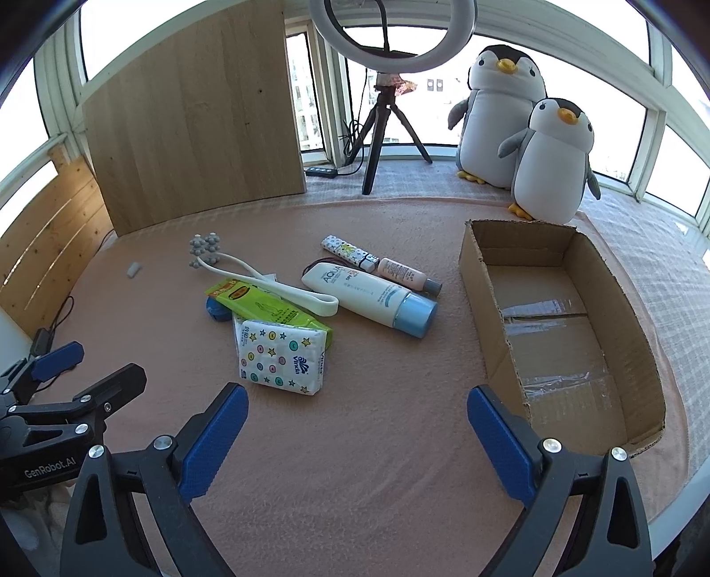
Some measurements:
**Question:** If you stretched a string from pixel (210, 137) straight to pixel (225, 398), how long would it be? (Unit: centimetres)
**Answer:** ~50.8 centimetres

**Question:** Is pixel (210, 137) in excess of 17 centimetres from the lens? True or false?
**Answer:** True

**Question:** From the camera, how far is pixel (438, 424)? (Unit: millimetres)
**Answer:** Roughly 207 millimetres from the viewpoint.

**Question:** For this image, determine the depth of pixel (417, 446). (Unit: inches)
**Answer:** Maybe 7.8 inches.

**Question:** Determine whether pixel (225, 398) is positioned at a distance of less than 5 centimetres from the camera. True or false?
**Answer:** False

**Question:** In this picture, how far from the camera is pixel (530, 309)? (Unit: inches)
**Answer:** It's roughly 10.2 inches from the lens.

